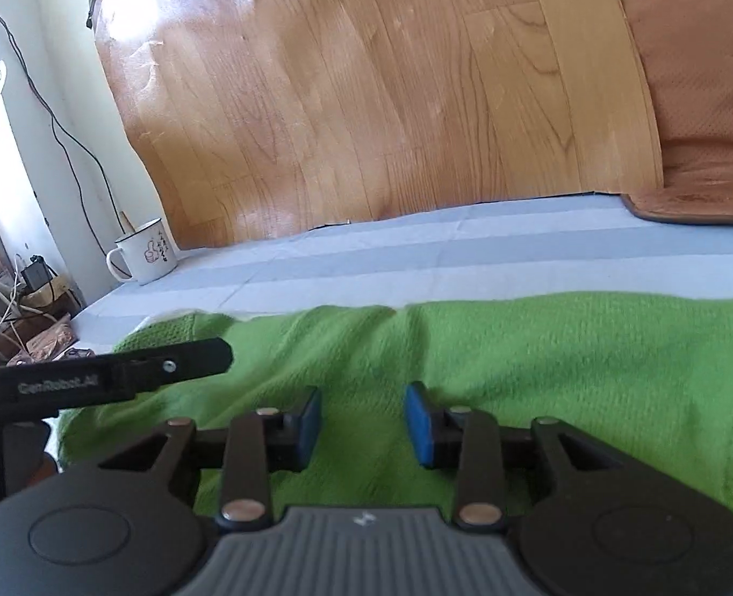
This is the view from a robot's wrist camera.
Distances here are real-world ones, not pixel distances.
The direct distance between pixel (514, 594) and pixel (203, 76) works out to 50.4 centimetres.
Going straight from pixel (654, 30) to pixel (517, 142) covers 17.0 centimetres.
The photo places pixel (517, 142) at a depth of 31.8 centimetres.
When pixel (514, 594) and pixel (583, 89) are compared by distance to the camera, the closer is pixel (514, 594).
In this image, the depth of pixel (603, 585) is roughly 3.7 centimetres.
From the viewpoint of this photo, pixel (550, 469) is 6.8 centimetres away.
